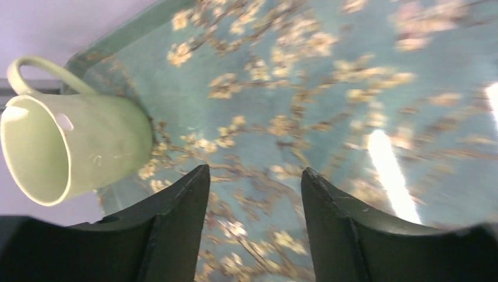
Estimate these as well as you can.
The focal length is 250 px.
If the camera were rotated 180 degrees about its viewing axis, would the pale green mug appear to the left of the gripper?
No

Going to the pale green mug and then back again, does the gripper move leftward first, in the camera's view?
Yes

